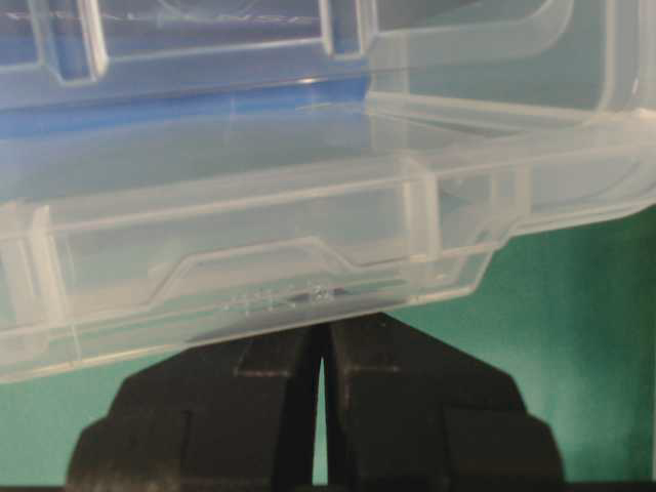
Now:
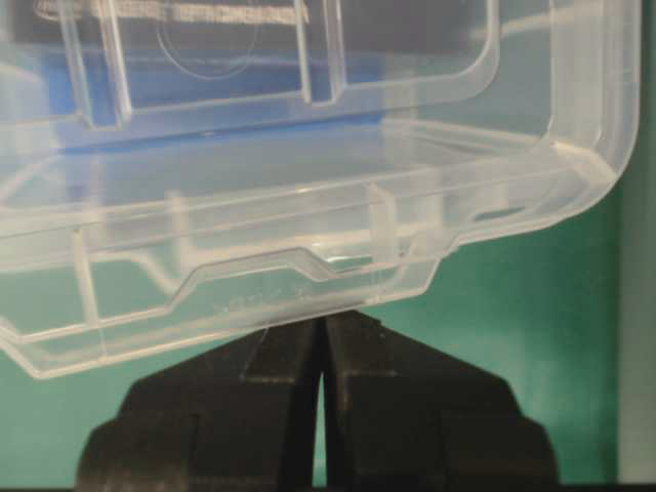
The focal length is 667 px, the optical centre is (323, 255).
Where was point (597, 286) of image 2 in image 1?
[628, 291]
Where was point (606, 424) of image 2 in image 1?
[636, 448]
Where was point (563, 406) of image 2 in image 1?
[587, 429]
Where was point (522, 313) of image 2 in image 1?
[540, 323]
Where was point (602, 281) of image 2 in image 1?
[634, 285]
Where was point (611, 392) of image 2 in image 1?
[643, 411]
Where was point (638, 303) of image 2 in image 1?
out of view
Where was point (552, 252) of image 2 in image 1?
[577, 252]
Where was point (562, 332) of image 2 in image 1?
[587, 345]
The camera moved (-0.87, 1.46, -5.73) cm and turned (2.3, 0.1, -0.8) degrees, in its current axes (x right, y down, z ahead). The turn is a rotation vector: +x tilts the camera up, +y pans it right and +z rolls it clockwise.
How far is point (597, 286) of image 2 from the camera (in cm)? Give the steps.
Same point in image 1: (628, 291)
Lens distortion: small
With the camera's turn undone = (628, 291) rotated by (-2.3, -0.1, 0.8) degrees = (627, 322)
Disparity in y = 322 - 286 = 36 px
Pixels from centre = 322 - 255 = 67 px
Depth = (focal length * move down - pixels from centre * move ahead) / disparity = (667 * 1.46 - 67 * (-5.73)) / 36 = (973.82 - (-383.91)) / 36 = 1357.73 / 36 = 37.7 cm
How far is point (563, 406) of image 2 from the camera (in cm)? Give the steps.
Same point in image 1: (587, 429)
Lens distortion: small
With the camera's turn undone = (587, 429) rotated by (-2.3, -0.1, 0.8) degrees = (586, 462)
Disparity in y = 462 - 406 = 56 px
Pixels from centre = 462 - 255 = 207 px
Depth = (focal length * move down - pixels from centre * move ahead) / disparity = (667 * 1.46 - 207 * (-5.73)) / 56 = (973.82 - (-1186.11)) / 56 = 2159.93 / 56 = 38.6 cm
